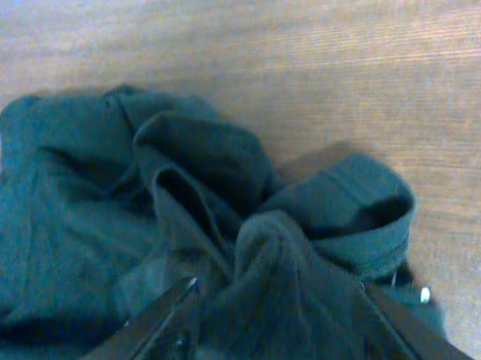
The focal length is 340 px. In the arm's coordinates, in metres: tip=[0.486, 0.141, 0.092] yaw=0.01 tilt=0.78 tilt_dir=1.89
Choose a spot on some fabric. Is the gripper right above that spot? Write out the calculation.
Fabric: at (62, 281)
Spot straight below the gripper: (327, 288)
Error right in the picture ≈ -0.182 m
Error up in the picture ≈ 0.002 m
Picture right, in the arm's axes = (cos(yaw), sin(yaw)) = (cos(0.01), sin(0.01)) = (1.000, 0.010)
Picture up, in the arm's axes = (-sin(yaw), cos(yaw)) = (-0.010, 1.000)
Move = error right * picture right + error up * picture up = -0.182 * (1.000, 0.010) + 0.002 * (-0.010, 1.000) = (-0.182, 0.000) m
Goal = tip + move = (0.486, 0.141) + (-0.182, 0.000) = (0.304, 0.141) m
Distance to move = sqrt((-0.182)^2 + 0.000^2) = 0.182 m
Lined up (within 0.02 m)? 0.182 >= 0.02, so no
